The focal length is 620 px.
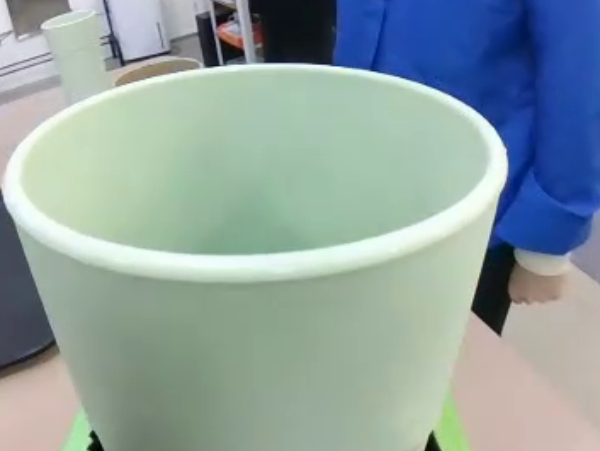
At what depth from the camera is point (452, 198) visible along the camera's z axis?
0.343ft

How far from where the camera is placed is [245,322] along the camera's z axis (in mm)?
68

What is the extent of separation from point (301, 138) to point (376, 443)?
6.6cm

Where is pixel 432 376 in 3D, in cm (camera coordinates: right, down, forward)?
(2.0, 2.2, 8.9)

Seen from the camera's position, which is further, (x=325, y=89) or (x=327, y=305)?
(x=325, y=89)

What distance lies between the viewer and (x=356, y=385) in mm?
78

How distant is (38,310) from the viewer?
1.704ft

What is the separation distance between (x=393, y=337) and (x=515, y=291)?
698mm

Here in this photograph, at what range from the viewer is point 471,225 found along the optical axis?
77mm

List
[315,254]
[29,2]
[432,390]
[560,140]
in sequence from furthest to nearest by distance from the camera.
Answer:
[29,2] → [560,140] → [432,390] → [315,254]

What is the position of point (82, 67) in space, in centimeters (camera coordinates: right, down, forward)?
(-32.3, -24.0, 86.6)

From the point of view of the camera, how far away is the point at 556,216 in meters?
0.634

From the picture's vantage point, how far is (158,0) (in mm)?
3920

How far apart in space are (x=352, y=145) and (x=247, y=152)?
23mm

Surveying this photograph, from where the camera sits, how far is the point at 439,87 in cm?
66.0

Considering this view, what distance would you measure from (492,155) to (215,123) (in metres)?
0.062

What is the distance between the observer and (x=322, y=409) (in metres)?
0.078

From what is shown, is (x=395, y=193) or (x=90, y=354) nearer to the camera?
(x=90, y=354)

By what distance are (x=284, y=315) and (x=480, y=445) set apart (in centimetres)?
34.8

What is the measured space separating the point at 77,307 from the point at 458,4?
0.616 meters

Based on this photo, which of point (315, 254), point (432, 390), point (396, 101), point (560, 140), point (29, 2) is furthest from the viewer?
point (29, 2)

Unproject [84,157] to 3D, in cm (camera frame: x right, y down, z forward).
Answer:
(-4.0, -1.3, 10.9)

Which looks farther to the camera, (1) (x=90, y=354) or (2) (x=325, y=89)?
(2) (x=325, y=89)
